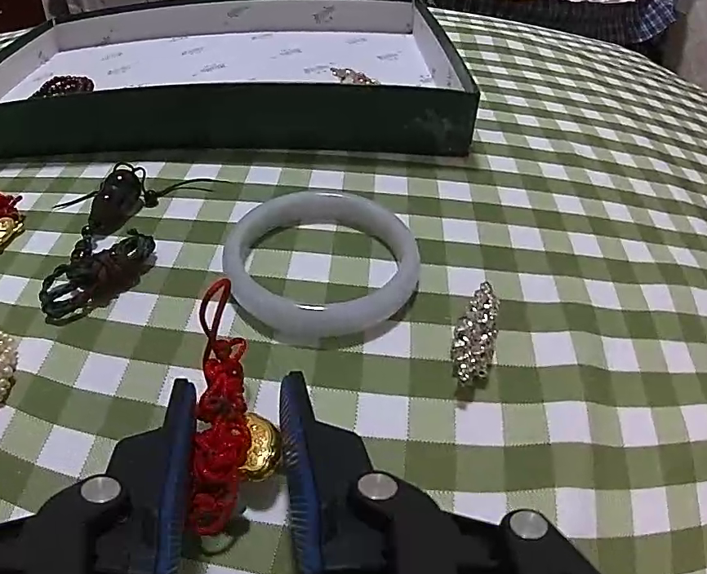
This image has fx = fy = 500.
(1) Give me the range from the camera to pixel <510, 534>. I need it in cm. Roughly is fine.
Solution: 7 cm
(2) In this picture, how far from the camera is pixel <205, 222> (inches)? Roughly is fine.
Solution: 8 in
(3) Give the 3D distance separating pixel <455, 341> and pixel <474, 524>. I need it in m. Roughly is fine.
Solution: 0.08 m
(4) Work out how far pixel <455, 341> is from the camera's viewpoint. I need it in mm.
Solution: 155 mm
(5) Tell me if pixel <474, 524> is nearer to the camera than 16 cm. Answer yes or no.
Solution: yes
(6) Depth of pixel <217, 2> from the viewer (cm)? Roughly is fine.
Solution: 36 cm
